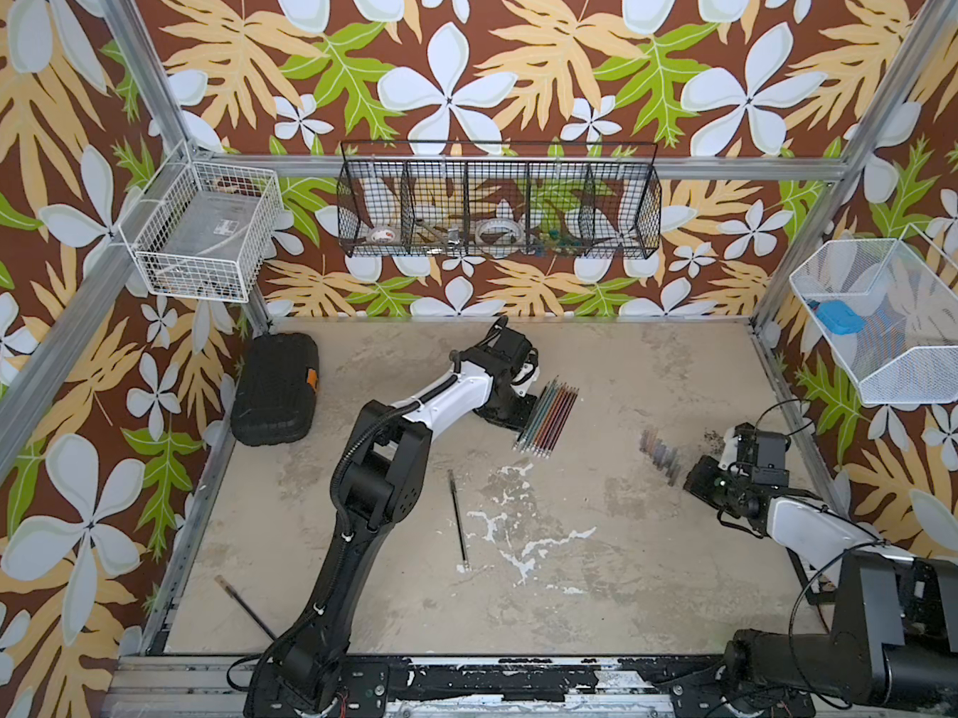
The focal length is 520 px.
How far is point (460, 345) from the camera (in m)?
1.18
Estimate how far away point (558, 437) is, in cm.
102.6
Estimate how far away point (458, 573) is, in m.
0.87
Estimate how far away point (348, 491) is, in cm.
62.6
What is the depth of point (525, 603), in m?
0.84
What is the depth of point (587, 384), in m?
1.11
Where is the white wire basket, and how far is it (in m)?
(192, 249), 0.830 m
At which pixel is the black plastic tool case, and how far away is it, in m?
(276, 393), 1.019 m
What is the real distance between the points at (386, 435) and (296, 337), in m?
0.56
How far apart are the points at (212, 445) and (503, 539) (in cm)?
62.8
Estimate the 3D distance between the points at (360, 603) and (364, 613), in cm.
1.7
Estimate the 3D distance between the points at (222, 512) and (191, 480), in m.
0.10
